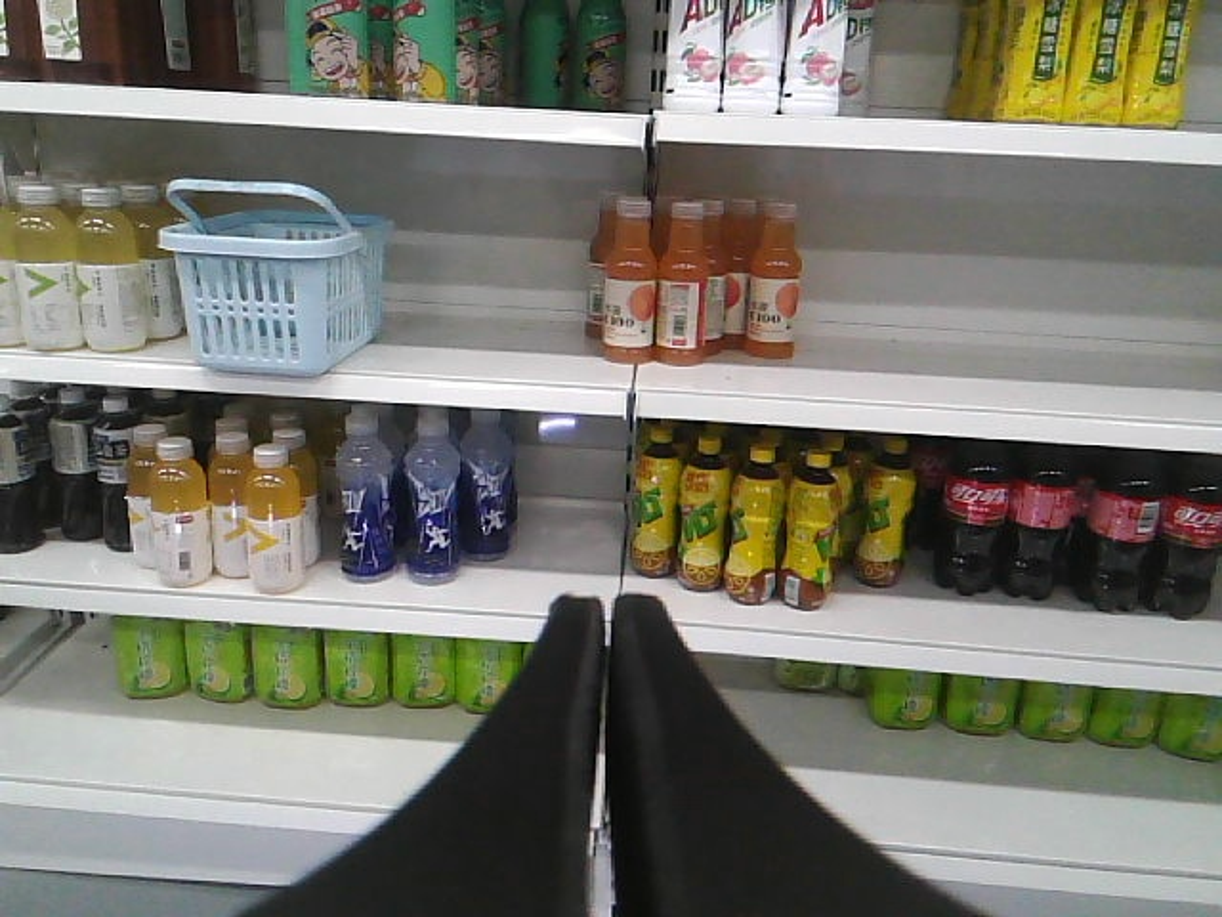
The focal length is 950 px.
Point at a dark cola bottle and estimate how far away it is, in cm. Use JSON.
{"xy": [974, 491], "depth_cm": 121.4}
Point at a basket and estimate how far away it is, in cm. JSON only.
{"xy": [281, 285], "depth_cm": 100.7}
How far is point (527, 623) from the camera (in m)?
1.167
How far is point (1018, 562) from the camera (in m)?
1.237
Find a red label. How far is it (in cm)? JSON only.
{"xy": [1117, 516], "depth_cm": 118.8}
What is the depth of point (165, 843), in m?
1.245
